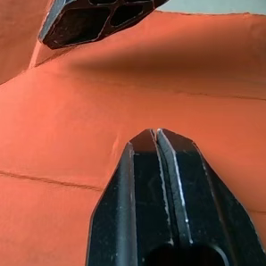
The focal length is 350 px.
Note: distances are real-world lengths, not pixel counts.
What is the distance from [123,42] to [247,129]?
0.053m

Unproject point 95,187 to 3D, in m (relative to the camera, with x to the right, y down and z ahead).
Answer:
(-0.010, 0.015, 0.097)

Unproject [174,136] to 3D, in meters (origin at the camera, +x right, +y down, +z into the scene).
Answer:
(0.010, 0.001, 0.082)

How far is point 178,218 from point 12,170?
0.057 meters

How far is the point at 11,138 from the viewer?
0.106 m

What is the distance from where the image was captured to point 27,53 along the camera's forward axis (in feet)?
0.410

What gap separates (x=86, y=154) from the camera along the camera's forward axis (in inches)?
4.09

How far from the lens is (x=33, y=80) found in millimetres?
118

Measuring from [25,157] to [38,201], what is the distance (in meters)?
0.015

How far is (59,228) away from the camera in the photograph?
9.1cm

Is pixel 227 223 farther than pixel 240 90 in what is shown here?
No

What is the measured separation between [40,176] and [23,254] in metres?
0.022

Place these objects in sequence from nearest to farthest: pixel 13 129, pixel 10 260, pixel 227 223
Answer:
1. pixel 227 223
2. pixel 10 260
3. pixel 13 129

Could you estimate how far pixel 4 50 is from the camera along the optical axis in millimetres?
125

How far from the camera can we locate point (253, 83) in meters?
0.113

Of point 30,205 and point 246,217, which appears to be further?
point 30,205

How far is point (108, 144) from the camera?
106mm

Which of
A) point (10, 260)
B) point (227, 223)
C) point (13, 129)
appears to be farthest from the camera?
point (13, 129)

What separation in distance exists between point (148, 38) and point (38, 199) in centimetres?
6.7

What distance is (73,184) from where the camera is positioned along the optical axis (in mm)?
98

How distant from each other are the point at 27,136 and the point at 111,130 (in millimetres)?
26

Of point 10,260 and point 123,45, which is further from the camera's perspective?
point 123,45

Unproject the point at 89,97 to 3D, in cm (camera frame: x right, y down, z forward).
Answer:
(-1.4, -1.2, 11.6)
